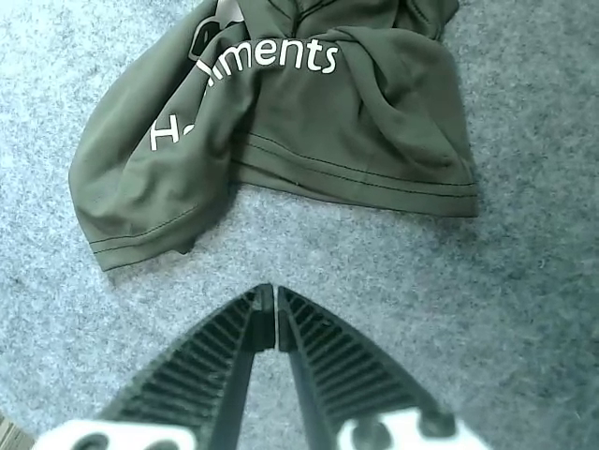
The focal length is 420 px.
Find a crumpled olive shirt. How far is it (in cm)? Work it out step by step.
Position in the image: (309, 113)
Edges: (78, 147), (459, 90)
Size in the image = √((459 - 78)² + (147 - 90)²) = 385 px
Actual size ≈ 22.2 cm
Distance = focal length × actual size / size in the image = 420 × 22.2 / 385 = 24.2 cm
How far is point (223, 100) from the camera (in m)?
0.22
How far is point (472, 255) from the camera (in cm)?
23.9
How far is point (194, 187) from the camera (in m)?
0.23
